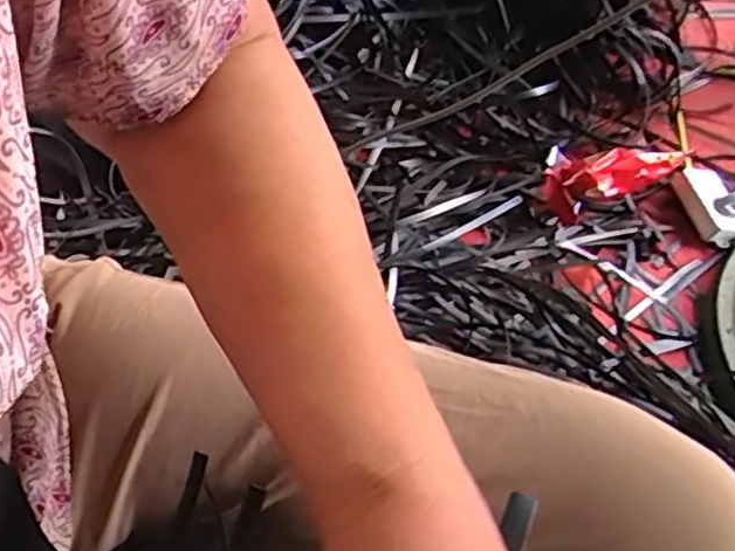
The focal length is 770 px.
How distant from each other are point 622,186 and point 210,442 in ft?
2.582

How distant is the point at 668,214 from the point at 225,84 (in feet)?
2.886

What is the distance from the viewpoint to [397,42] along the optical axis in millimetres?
1076

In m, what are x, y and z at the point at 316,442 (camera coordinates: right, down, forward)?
(-0.014, 0.047, 0.215)

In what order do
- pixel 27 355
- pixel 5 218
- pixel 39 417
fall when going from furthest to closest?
1. pixel 39 417
2. pixel 27 355
3. pixel 5 218

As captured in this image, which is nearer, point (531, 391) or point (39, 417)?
point (39, 417)

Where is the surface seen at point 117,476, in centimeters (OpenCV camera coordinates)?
(-11.0, 8.8, 33.1)

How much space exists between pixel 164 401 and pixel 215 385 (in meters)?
0.024

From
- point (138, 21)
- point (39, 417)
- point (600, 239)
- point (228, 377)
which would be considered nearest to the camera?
point (138, 21)

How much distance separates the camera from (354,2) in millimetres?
1072

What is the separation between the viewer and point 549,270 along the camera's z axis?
0.950 metres

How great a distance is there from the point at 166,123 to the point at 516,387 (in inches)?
7.30

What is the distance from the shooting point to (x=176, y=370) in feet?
1.137

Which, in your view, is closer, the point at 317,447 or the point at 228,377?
the point at 317,447

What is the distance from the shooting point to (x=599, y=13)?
112.0 cm

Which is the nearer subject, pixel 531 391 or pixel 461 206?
pixel 531 391

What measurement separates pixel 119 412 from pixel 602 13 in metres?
0.992

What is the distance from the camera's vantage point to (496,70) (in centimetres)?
108.2

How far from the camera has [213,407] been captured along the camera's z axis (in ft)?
1.104

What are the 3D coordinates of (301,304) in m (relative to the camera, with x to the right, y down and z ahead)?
(-0.020, 0.009, 0.235)

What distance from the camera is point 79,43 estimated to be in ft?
0.832

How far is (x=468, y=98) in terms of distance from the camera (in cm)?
106.5

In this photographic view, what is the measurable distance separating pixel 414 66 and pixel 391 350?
0.924 meters
